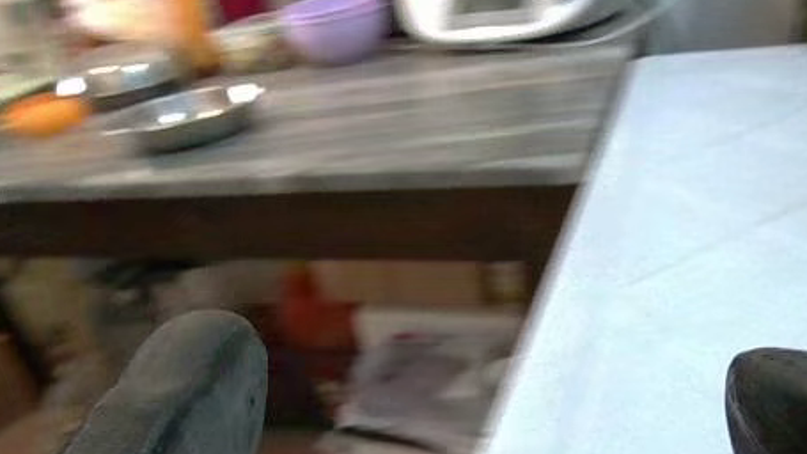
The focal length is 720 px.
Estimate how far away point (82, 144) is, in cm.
80.2
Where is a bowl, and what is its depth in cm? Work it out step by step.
Location: (337, 25)
Edge pixels: (285, 35), (387, 20)
Size in the image = √((387 - 285)² + (35 - 20)²) = 103 px
Physical size ≈ 13.3 cm
Depth = focal length · physical size / size in the image = 720 · 13.3 / 103 = 93.0 cm
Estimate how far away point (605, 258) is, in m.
0.376
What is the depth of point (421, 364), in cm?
109.1
